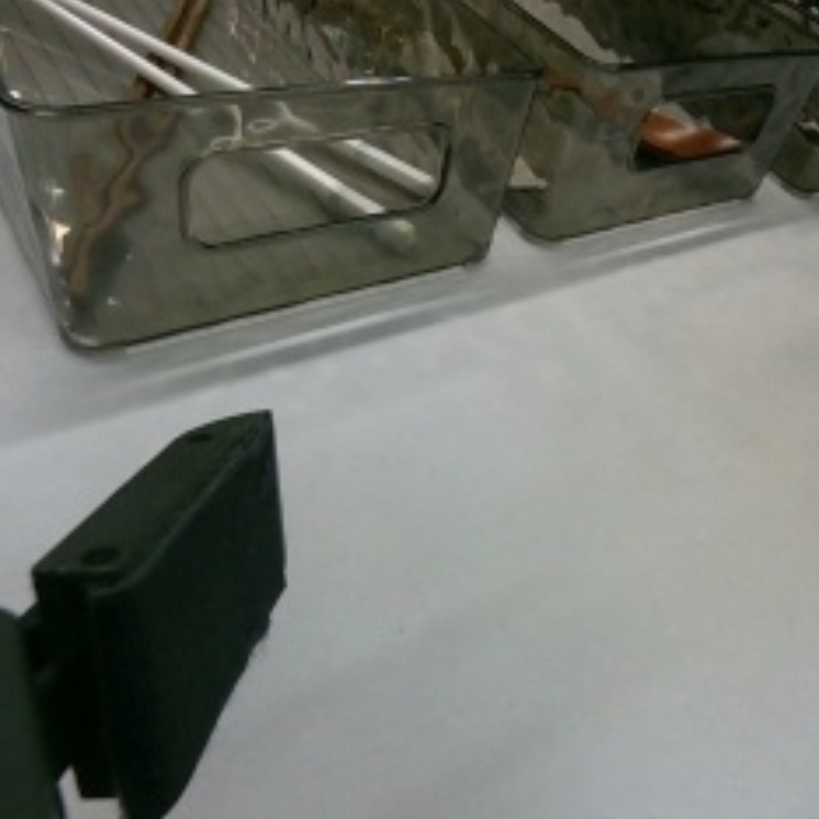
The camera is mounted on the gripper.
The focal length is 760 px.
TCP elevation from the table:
91 millimetres
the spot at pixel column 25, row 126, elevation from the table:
72 millimetres
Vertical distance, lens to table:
173 millimetres
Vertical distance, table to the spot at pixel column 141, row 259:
32 millimetres
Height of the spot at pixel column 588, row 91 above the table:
67 millimetres
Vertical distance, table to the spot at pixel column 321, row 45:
15 millimetres
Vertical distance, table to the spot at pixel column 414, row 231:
24 millimetres
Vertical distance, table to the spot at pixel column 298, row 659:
0 millimetres
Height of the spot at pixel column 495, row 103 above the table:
69 millimetres
